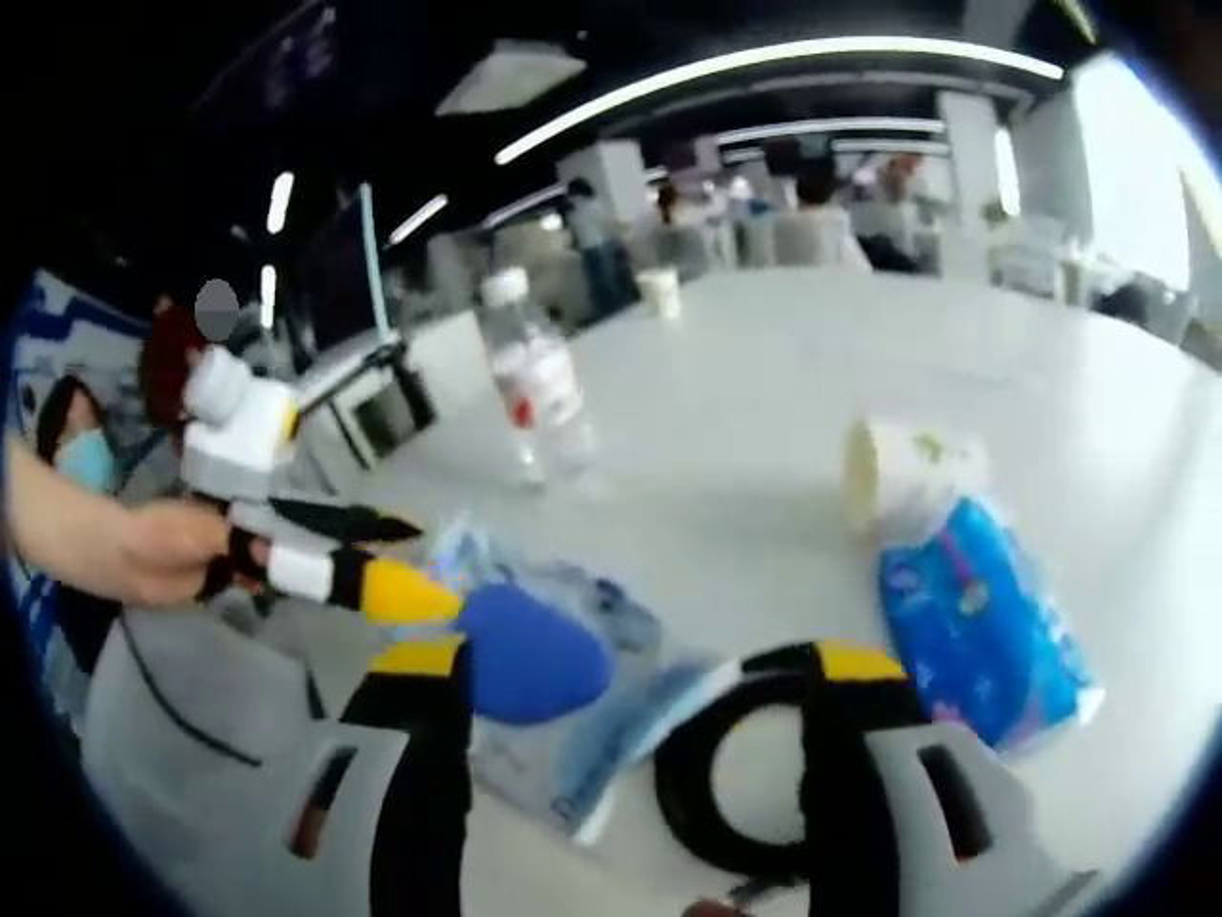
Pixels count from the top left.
Question: Applying a synthetic depth-of-field filter focused right near the lens, which would lose more detail, the bottle seen at [527, 352] or the paper cup seen at [909, 472]?
Answer: the bottle

Question: Does the bottle seen at [527, 352] miss out on being the more distant of it and the paper cup seen at [909, 472] from the lens?
Answer: no

Question: Which direction, as seen by the camera, would carry the paper cup seen at [909, 472] away from the bottle seen at [527, 352] rather than toward it: left or right?
Answer: right

Question: Suppose someone at the camera is told the paper cup seen at [909, 472] is rightward of the bottle seen at [527, 352]. Were they told the truth?
Answer: yes

